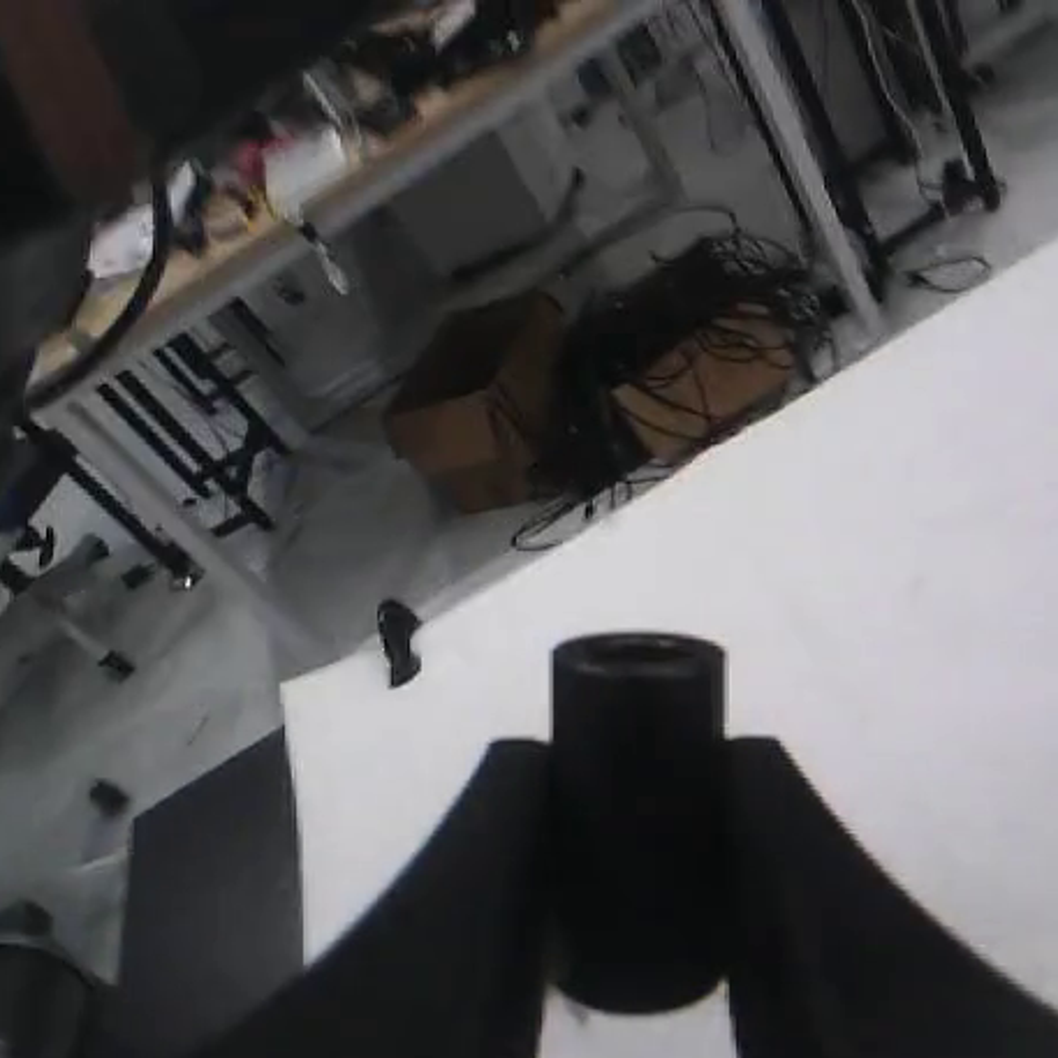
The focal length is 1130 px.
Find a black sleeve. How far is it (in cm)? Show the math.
Position in the image: (637, 698)
Endpoints: (634, 632), (643, 1012)
Size in the image = sqrt((643 - 634)^2 + (1012 - 632)^2) = 380 px
Physical size ≈ 3.4 cm
Depth = focal length * physical size / size in the image = 1130 * 3.4 / 380 = 10.1 cm
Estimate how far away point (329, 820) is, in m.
0.63
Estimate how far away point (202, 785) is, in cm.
71.3
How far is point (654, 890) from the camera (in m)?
0.10
